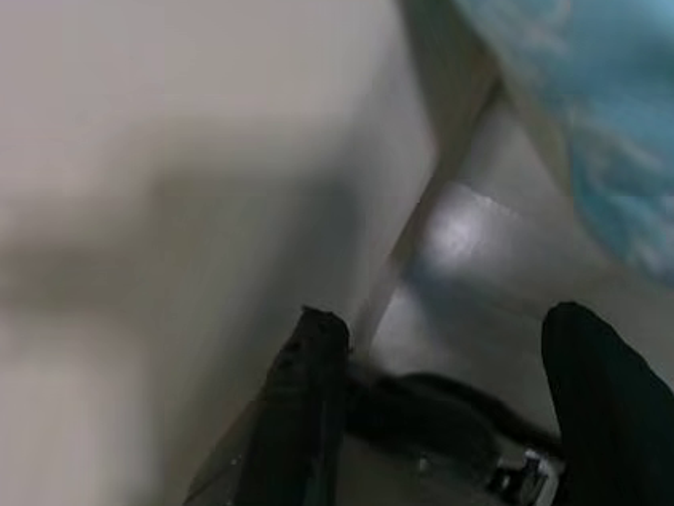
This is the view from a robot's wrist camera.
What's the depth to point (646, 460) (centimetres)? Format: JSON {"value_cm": 7.1}
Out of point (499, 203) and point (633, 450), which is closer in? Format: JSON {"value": "point (633, 450)"}
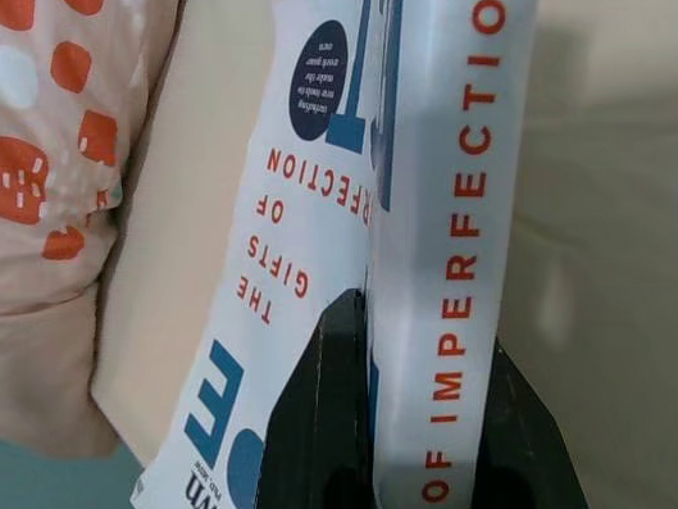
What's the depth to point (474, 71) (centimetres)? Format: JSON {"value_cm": 6.0}
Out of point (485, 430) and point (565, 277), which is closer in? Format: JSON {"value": "point (485, 430)"}
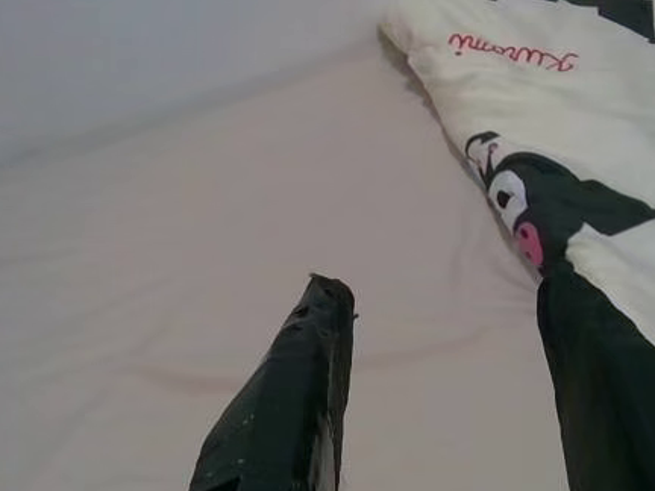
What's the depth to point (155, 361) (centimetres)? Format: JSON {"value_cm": 57.0}
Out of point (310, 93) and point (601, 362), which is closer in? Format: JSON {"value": "point (601, 362)"}
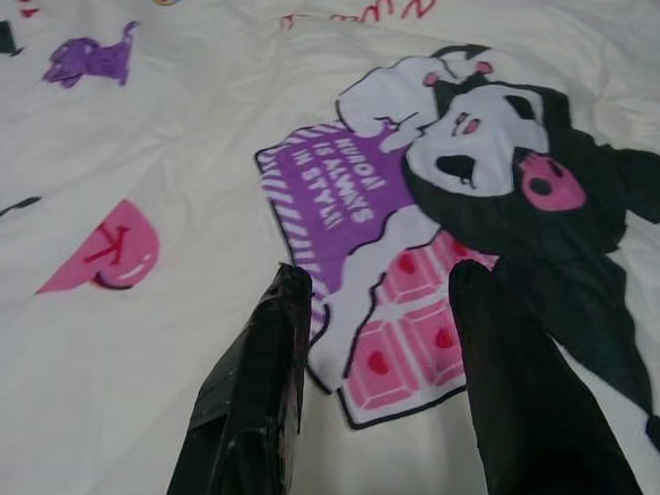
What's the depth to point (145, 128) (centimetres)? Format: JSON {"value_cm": 33.8}
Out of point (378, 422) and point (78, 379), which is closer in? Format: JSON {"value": "point (378, 422)"}
